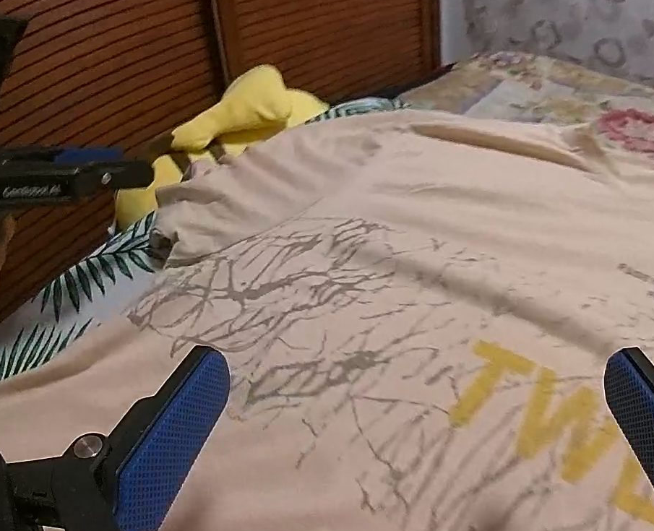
Estimate the distance between the camera and point (348, 367). Reply in plain English.
Answer:
Along the camera's viewing axis, point (348, 367) is 8.7 inches out.
Camera distance of point (507, 226)? Reply in plain English.
Answer:
The range from the camera to point (507, 226) is 11.0 inches.
Check if point (546, 15) is closer to camera than point (620, 340). Answer yes or no.
Answer:
No.
Camera distance of point (411, 24)? Reply in plain English.
Answer:
The camera sees point (411, 24) at a depth of 46.2 inches.
